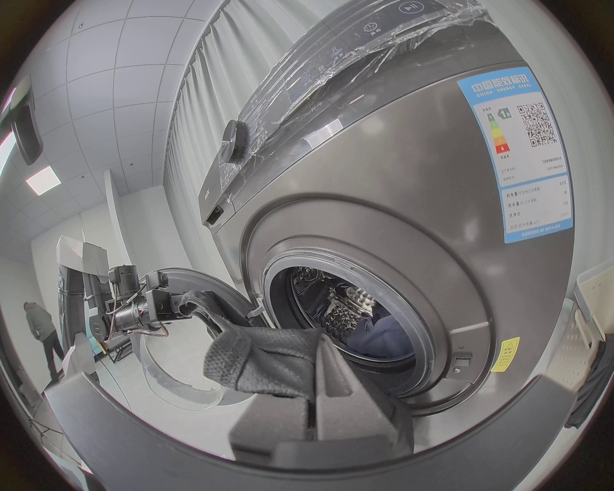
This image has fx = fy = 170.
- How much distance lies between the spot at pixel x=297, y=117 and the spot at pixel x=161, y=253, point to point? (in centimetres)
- about 406.1 cm
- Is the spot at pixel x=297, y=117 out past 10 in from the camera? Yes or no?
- no
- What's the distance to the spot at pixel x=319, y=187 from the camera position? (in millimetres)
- about 148 mm
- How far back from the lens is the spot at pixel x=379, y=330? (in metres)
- about 0.359 m
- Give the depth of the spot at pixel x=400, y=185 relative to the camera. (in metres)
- about 0.104 m
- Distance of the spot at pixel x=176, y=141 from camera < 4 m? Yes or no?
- yes
